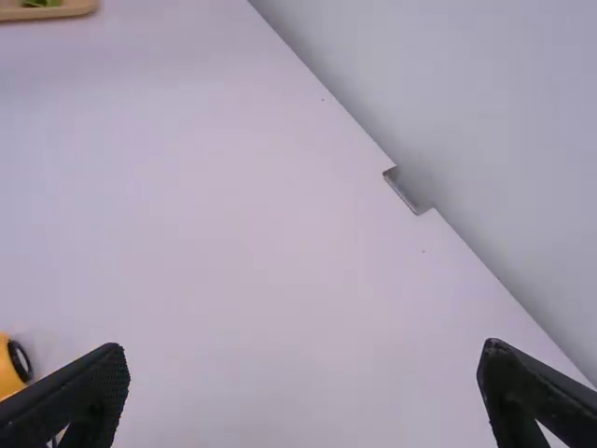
**Question:** Let me know the depth of point 118,417.
A. 0.050 m
B. 0.167 m
C. 0.304 m
D. 0.091 m
**Answer:** D

**Question:** What's the depth of point 505,100 in this frame?
A. 0.159 m
B. 0.342 m
**Answer:** B

**Question:** Camera-to-point 355,289 range?
A. 0.171 m
B. 0.333 m
**Answer:** B

**Question:** From where this photo was taken, how far away is point 15,104?
A. 1.010 m
B. 0.329 m
C. 0.695 m
D. 0.479 m
**Answer:** B

**Question:** What is the distance between the camera and point 321,334?
A. 0.488 m
B. 0.301 m
C. 0.791 m
**Answer:** B

**Question:** Estimate how far from the lens point 516,341 is.
A. 0.693 m
B. 0.356 m
**Answer:** B

**Question:** So how far is point 15,104 from point 355,289?
A. 0.218 m
B. 0.353 m
**Answer:** B

